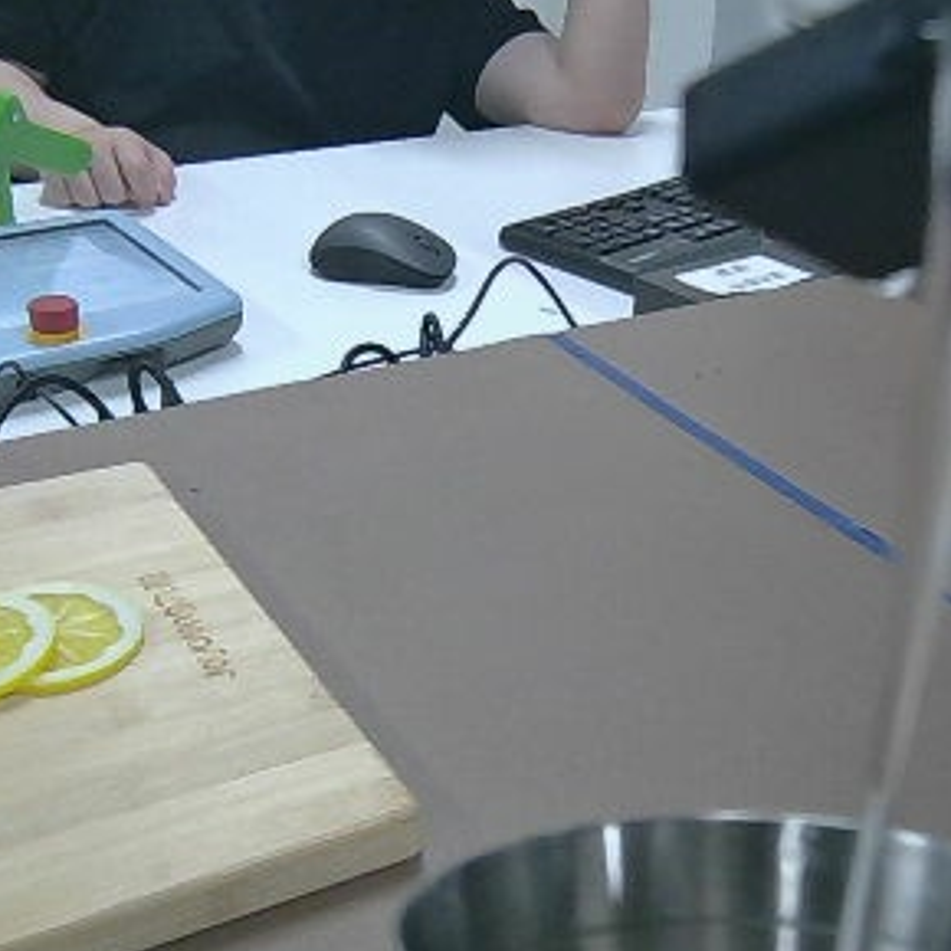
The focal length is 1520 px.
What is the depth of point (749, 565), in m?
0.576
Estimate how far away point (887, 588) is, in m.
0.567
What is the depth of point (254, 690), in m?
0.458
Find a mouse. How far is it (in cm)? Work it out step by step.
Position in the image: (368, 247)
Opposite edges: (313, 244), (454, 254)
Size in the image = √((454 - 313)² + (254 - 244)²) = 141 px
Real size ≈ 10.0 cm
Distance = focal length · real size / size in the image = 1520 · 10.0 / 141 = 107.8 cm
